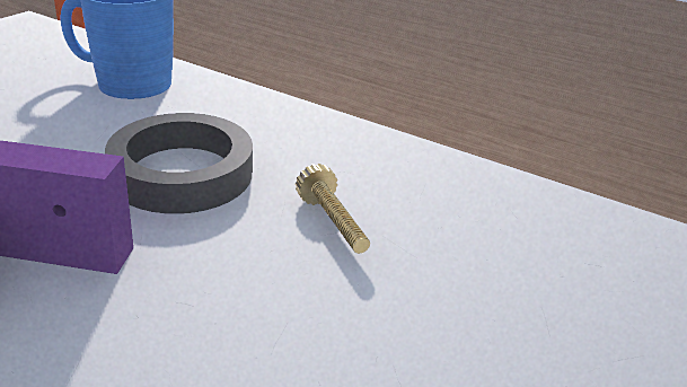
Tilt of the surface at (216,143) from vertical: 0°
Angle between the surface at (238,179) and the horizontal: 90°
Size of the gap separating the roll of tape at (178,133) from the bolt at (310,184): 0.037 m
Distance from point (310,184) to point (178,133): 0.127 m
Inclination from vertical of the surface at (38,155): 90°
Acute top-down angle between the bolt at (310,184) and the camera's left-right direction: 66°
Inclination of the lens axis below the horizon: 33°
